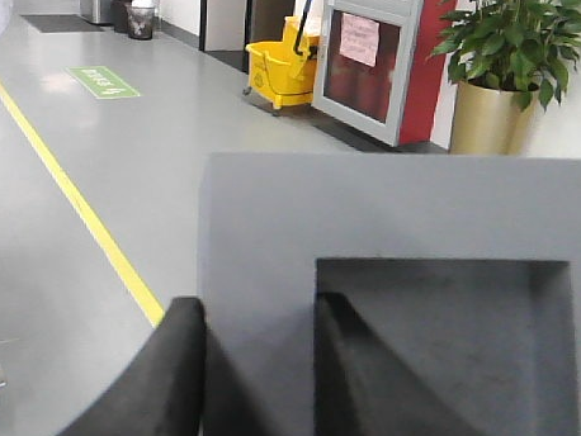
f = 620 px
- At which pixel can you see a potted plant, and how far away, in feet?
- (520, 13), 7 ft
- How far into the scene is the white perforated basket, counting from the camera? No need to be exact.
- I can't find the white perforated basket in this picture.
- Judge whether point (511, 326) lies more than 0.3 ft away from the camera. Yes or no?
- yes
